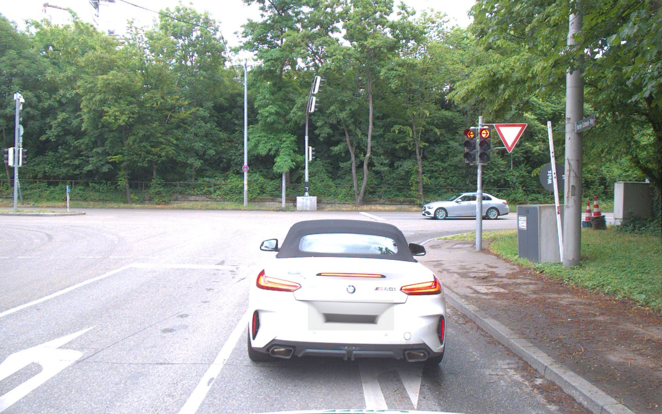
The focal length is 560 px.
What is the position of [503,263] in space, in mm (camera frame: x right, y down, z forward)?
(3765, 1275, 12569)

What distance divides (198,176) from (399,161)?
51.3 ft

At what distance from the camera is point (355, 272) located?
15.1 feet

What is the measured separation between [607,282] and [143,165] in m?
34.3

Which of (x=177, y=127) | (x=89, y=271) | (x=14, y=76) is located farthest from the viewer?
(x=177, y=127)

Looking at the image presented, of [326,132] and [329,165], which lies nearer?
[326,132]

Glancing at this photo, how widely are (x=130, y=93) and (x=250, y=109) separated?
999 centimetres

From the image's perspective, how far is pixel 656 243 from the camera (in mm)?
13992

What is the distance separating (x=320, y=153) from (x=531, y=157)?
16.1 m

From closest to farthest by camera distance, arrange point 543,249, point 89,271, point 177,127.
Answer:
point 89,271, point 543,249, point 177,127

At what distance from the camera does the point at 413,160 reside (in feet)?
134

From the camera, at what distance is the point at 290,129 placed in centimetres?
4142

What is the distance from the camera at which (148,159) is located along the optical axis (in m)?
38.1

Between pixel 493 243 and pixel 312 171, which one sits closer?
pixel 493 243

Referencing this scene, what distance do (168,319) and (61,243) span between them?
11253 mm

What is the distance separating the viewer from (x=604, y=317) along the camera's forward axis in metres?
6.97

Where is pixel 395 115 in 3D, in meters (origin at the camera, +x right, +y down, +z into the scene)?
(4.41, -6.24, 41.27)

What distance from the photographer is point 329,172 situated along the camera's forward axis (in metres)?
43.7

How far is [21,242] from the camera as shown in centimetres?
1680

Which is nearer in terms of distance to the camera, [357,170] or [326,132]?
[326,132]

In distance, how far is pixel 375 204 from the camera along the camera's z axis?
4093 cm

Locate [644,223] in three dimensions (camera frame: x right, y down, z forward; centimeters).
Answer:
(1053, 66, 1903)

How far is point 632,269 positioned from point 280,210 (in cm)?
3003
